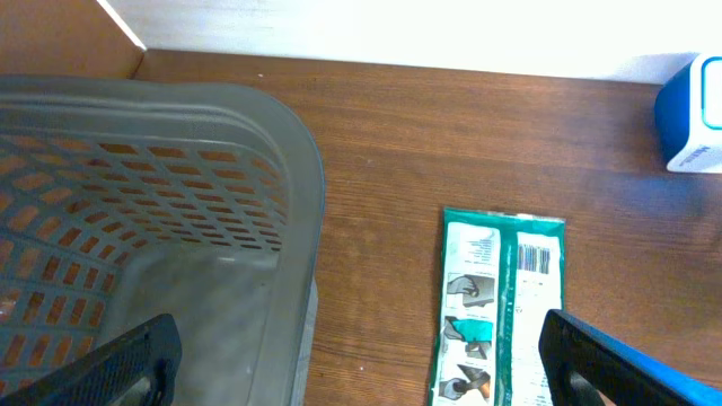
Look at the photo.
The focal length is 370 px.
- Should the operator aim the camera further right or left to push the green packet located at column 502, row 254 out of the frame sooner?
- left
- Where, left or right, would the green packet located at column 502, row 254 be in a top-bottom flipped copy of the picture?
- right
